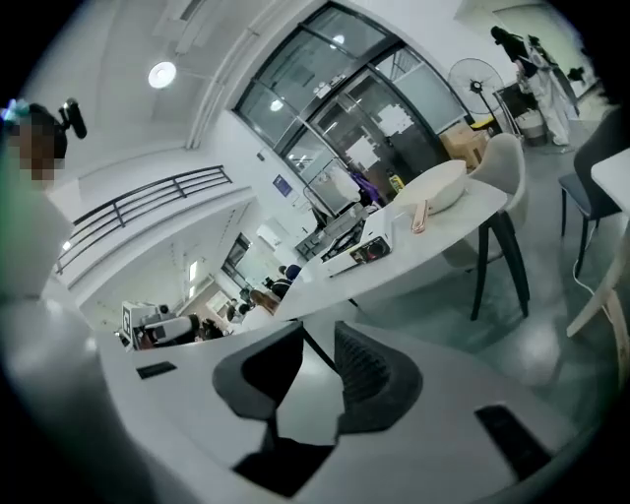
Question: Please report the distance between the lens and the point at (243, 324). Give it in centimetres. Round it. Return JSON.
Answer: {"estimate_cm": 208}

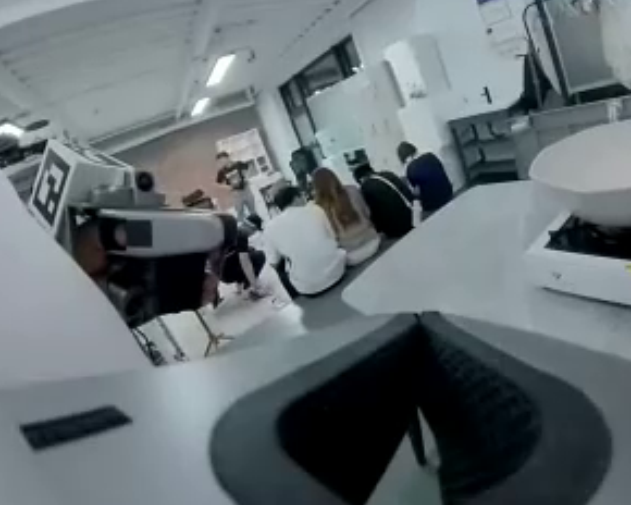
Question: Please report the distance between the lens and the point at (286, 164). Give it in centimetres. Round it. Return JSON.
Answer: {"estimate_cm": 554}

